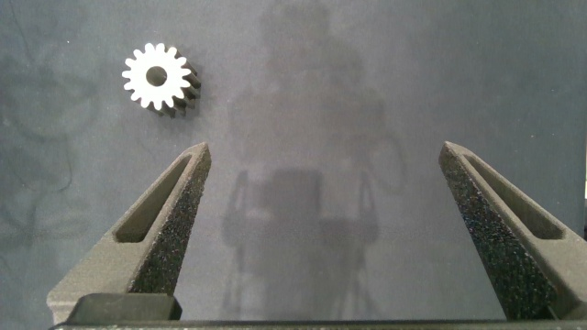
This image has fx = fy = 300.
point x=541, y=170 camera range = 0.273 m
point x=202, y=145 observed depth = 0.119 m
point x=412, y=281 camera depth = 0.262 m
point x=154, y=107 distance from viewpoint = 0.238 m
distance camera to point x=544, y=255 = 0.071 m
